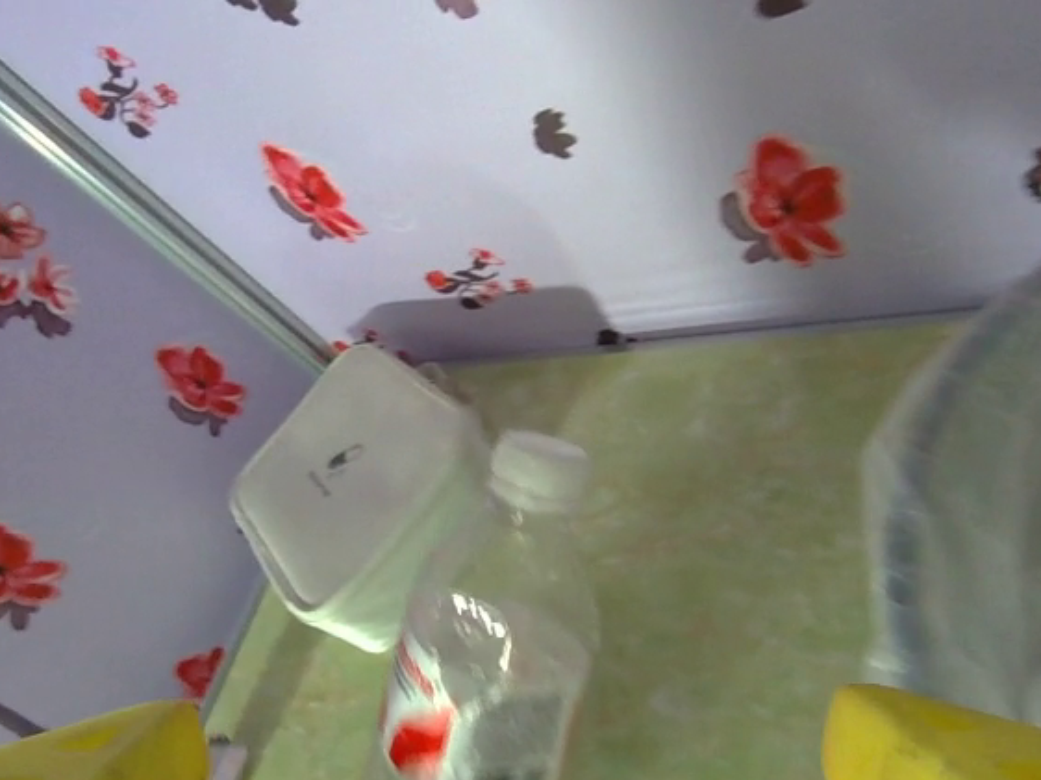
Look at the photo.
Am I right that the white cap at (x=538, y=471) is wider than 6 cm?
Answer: No.
